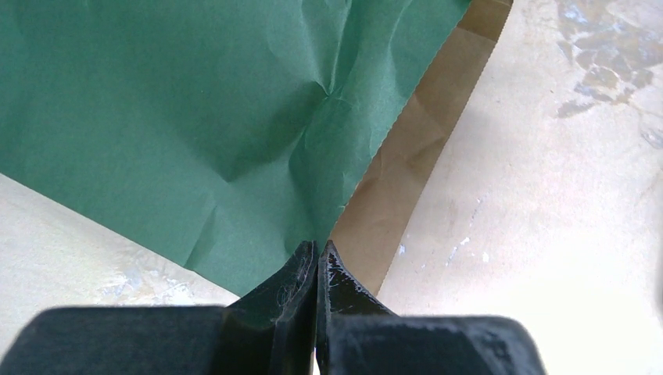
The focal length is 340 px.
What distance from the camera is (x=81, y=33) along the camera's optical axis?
0.22 metres

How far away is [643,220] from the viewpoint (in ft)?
0.93

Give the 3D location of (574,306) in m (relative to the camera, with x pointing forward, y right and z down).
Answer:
(0.278, 0.199, 0.096)

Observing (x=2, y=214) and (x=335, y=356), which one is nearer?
(x=335, y=356)

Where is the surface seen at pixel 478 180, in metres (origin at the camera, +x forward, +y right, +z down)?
(0.290, 0.123, -0.009)

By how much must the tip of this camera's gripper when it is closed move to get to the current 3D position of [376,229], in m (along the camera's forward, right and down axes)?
(0.130, 0.041, 0.008)

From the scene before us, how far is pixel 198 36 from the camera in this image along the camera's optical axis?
21.3 cm

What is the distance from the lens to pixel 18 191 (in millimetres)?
300

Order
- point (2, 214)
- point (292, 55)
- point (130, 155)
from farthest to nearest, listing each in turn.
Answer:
point (2, 214)
point (130, 155)
point (292, 55)

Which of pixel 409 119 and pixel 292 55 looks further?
pixel 409 119

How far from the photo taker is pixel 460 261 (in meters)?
0.28

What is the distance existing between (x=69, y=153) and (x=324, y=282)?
236mm

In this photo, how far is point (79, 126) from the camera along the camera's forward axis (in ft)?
0.75

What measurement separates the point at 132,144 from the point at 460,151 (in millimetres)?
257

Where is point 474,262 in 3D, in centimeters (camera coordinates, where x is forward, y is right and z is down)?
(28.4, 11.8, 6.0)

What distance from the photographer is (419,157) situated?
288mm

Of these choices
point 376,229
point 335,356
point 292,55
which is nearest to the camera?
point 335,356

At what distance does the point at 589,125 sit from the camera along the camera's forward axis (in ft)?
0.96

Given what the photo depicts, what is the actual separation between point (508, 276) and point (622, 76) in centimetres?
20.5

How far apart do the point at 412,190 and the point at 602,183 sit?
0.17m

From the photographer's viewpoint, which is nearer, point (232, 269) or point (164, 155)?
point (164, 155)

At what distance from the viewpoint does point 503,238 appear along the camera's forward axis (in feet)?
0.94

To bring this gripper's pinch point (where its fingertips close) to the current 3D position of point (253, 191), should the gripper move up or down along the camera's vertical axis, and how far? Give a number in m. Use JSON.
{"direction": "up", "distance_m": 0.023}

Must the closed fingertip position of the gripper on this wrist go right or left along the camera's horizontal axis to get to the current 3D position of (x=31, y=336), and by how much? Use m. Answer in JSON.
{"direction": "left", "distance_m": 0.021}

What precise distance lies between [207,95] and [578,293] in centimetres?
33.0

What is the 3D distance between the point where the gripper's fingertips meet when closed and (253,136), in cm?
11.0

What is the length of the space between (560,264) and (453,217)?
98 mm
